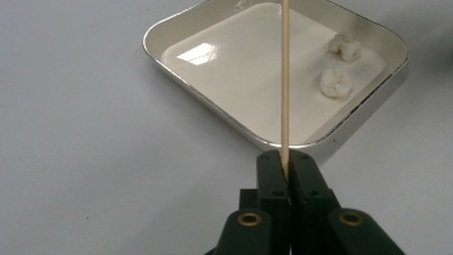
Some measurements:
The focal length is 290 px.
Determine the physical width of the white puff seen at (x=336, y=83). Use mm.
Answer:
21 mm
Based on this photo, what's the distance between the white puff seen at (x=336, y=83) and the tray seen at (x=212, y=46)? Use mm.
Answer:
100 mm
